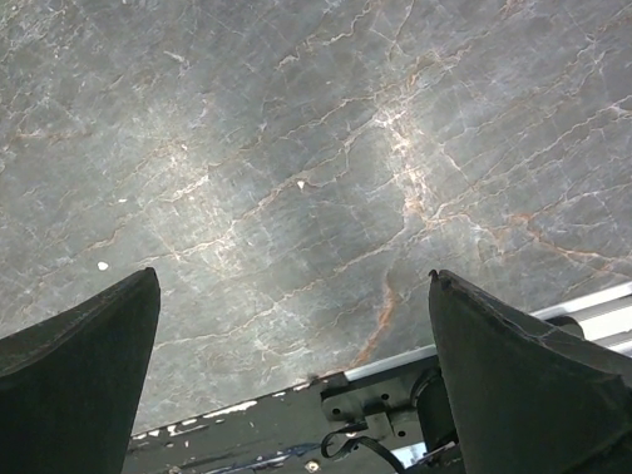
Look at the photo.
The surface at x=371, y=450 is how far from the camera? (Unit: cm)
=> I'd say 39.7 centimetres.
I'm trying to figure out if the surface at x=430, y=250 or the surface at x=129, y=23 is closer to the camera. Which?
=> Looks like the surface at x=129, y=23.
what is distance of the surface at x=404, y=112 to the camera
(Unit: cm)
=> It's about 30.5 centimetres away.
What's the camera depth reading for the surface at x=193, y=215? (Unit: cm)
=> Maybe 33.3 centimetres.
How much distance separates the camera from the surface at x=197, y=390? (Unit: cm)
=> It's about 39.2 centimetres away.
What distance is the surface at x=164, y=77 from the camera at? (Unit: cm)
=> It's 29.8 centimetres away.
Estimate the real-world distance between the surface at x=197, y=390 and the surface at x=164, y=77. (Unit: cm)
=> Estimated: 24.2 centimetres.
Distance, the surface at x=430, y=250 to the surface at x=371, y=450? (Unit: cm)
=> Around 17.6 centimetres, point to point.
